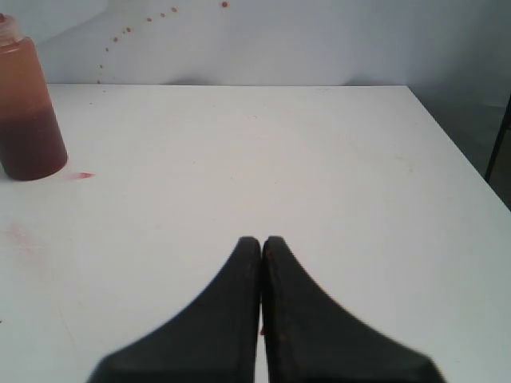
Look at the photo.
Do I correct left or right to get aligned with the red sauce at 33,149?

Confirmed: left.

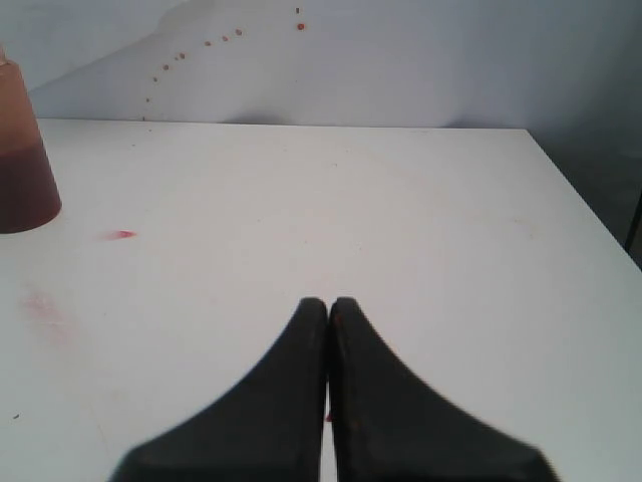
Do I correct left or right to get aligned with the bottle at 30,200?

Confirmed: left.

